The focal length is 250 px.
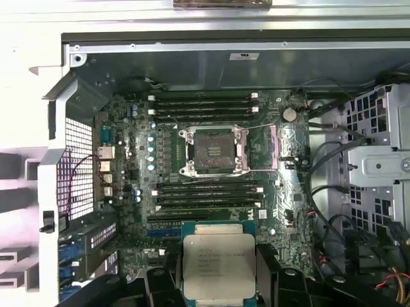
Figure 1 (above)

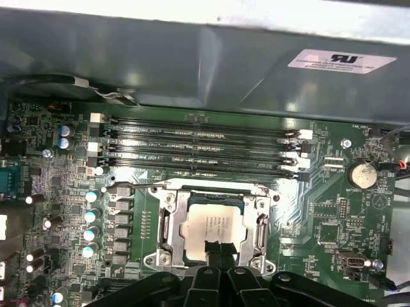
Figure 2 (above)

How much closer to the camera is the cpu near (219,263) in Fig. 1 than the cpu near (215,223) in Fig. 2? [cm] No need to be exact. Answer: 5
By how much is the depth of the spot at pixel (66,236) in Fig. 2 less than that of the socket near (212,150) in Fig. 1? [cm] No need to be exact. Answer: 18
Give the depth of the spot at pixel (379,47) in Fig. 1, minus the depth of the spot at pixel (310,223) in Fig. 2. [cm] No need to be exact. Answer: 3
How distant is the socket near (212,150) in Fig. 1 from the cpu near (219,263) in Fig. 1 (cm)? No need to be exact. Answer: 24
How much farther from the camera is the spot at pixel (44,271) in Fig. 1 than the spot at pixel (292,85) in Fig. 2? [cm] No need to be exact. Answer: 10
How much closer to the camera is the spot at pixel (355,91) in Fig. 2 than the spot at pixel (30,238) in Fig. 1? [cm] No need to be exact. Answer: 26
